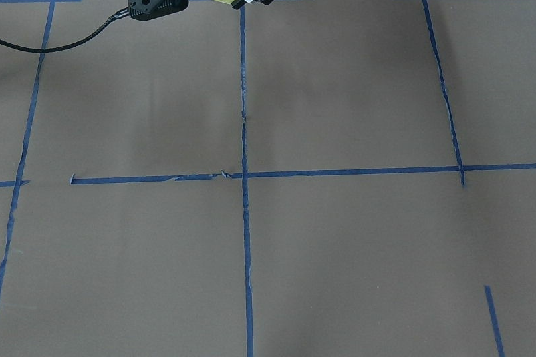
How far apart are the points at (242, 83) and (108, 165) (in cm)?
29.5
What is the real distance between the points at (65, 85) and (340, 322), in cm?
66.2
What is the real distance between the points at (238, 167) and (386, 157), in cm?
27.7
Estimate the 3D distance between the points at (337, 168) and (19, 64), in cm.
65.4
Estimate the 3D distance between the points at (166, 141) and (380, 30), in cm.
49.9
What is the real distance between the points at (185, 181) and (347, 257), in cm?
31.1
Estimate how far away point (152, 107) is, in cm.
88.6
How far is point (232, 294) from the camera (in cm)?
75.4
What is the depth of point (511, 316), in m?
0.76
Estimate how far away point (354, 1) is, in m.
1.01
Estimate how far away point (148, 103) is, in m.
0.89
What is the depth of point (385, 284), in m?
0.77
